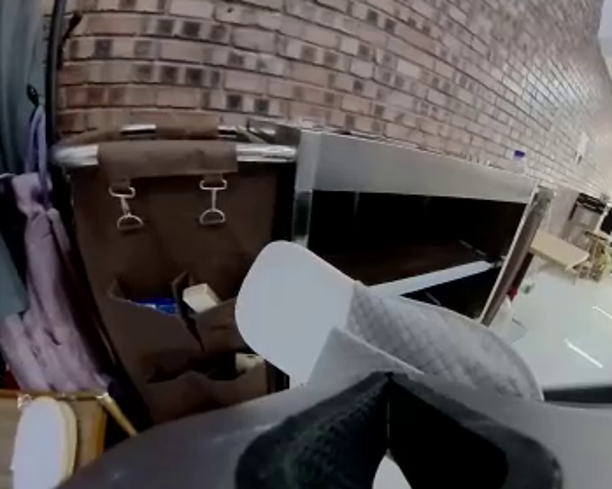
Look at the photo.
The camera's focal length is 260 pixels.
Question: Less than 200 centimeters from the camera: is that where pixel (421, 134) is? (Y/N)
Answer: Y

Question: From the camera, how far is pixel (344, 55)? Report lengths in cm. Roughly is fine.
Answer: 75

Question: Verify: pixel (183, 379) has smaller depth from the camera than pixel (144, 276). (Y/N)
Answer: N

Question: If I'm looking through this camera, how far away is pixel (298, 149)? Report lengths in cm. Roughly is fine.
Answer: 33

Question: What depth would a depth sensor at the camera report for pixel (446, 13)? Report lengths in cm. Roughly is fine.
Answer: 74

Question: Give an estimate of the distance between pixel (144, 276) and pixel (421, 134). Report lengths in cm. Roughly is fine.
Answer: 106

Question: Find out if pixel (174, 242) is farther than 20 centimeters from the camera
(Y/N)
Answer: Y

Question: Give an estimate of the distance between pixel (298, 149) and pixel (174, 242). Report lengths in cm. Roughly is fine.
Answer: 20

